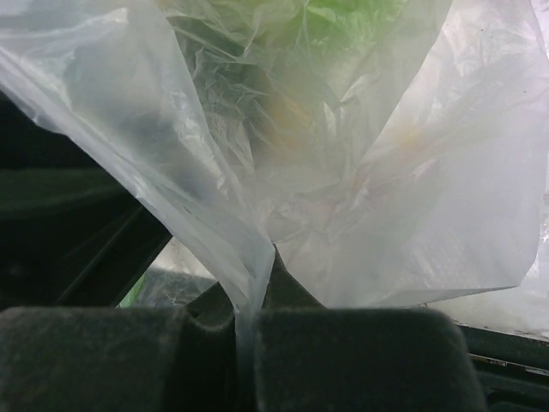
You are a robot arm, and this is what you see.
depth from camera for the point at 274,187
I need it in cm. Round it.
24 centimetres
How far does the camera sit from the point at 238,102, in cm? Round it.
23 centimetres
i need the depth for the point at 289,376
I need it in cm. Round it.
3 centimetres
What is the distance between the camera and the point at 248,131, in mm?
236 millimetres
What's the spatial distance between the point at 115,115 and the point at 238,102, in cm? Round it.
10 centimetres
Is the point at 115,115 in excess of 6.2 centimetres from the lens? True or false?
true
